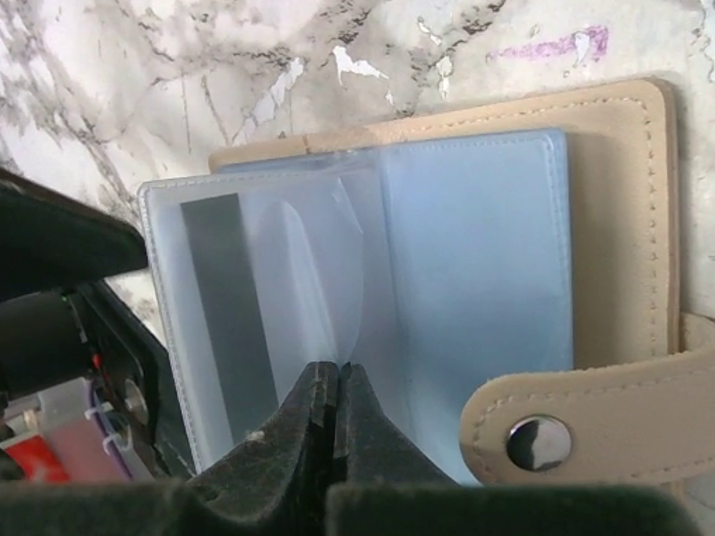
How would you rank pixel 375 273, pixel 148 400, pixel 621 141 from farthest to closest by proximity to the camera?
pixel 148 400, pixel 375 273, pixel 621 141

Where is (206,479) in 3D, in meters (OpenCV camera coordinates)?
(-0.020, 0.028, 0.078)

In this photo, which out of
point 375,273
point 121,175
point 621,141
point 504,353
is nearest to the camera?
point 621,141

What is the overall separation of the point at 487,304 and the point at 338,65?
7.5cm

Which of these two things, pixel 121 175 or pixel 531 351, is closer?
pixel 531 351

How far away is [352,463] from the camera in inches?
3.25

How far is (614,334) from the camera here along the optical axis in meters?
0.118

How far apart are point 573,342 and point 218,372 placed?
0.090 metres

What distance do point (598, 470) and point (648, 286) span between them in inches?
1.47

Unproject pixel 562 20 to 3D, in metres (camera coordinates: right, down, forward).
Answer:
(0.037, -0.045, 0.112)

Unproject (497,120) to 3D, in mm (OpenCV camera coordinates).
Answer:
(29, -30, 126)

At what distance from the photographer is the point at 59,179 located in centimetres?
39.6

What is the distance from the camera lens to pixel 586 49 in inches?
4.34

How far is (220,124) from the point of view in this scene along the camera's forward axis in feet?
0.714

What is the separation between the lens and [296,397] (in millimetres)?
114

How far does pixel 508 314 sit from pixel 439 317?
2.2 centimetres

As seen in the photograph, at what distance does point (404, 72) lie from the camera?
0.145 m

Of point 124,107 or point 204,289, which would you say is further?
point 124,107

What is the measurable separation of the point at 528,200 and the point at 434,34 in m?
0.045

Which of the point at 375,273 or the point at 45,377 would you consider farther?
the point at 45,377

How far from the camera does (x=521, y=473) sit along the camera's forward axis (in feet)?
0.300

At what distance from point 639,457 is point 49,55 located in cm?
36.1

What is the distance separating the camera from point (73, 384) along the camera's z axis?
1.707ft
